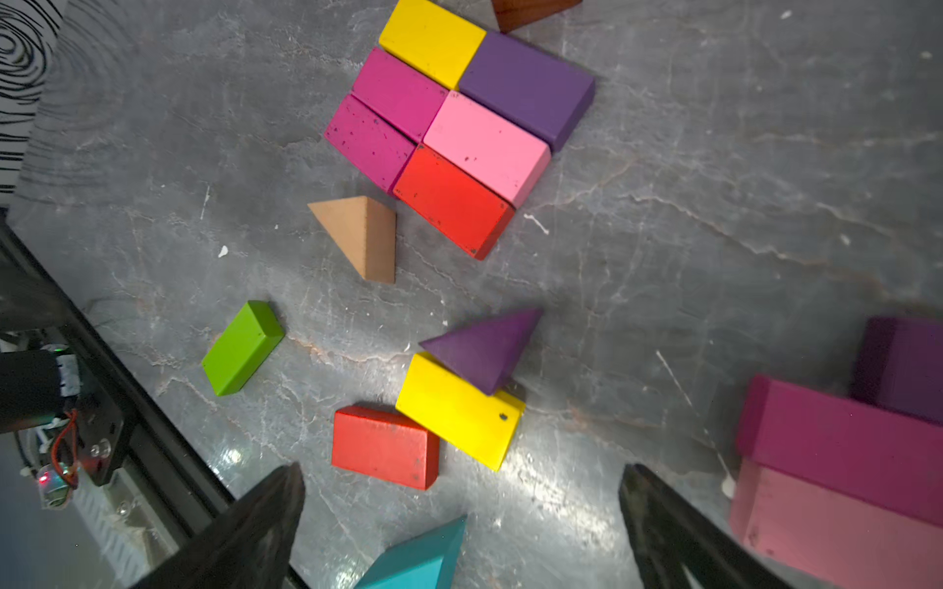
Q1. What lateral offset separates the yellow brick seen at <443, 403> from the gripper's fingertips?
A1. 1.0 cm to the left

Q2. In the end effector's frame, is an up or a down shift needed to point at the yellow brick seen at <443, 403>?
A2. Down

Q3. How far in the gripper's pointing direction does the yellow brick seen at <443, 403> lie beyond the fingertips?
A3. Roughly 6.1 cm

